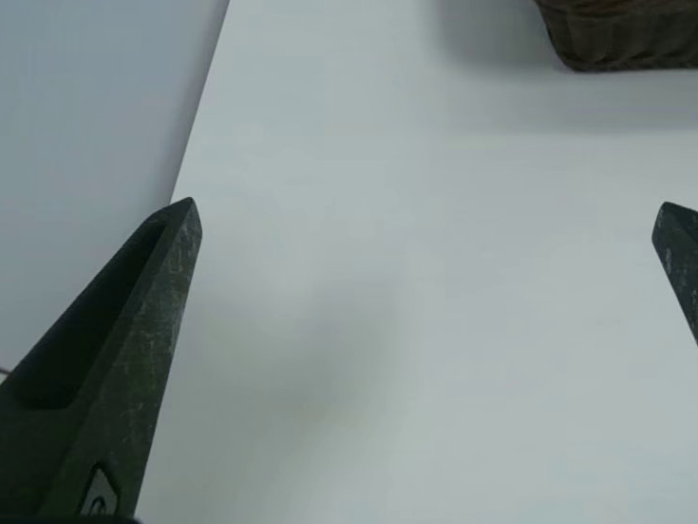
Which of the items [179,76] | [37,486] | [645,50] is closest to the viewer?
[37,486]

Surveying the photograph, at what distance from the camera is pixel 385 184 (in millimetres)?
390

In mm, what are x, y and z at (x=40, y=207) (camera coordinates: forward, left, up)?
(318, 156, 28)

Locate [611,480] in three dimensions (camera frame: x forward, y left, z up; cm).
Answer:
(29.0, -12.6, -10.5)

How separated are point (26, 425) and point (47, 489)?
11 millimetres

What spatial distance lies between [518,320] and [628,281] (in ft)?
0.209

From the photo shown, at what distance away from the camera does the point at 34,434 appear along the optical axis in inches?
2.86

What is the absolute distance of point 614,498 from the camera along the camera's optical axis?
287 mm

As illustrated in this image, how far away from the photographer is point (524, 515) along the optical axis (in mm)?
293

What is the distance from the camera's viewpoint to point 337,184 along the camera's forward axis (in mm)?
399

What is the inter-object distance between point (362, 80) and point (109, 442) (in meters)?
0.385

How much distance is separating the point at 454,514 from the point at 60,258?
0.798ft

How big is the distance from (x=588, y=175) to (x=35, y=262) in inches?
12.21

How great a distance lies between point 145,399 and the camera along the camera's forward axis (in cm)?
9.4

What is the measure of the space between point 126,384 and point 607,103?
1.216 ft

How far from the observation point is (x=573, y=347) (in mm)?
321

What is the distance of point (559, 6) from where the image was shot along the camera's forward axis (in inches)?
11.87

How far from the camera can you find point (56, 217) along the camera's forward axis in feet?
1.087

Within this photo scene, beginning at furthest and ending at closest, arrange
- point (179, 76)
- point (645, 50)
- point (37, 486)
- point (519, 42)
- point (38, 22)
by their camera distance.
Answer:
point (179, 76)
point (519, 42)
point (645, 50)
point (38, 22)
point (37, 486)

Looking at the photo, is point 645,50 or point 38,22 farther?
point 645,50

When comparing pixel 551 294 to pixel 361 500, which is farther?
pixel 551 294

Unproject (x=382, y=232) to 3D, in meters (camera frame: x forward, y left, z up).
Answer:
(0.376, -0.021, 0.018)

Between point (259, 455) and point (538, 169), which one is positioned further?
point (538, 169)
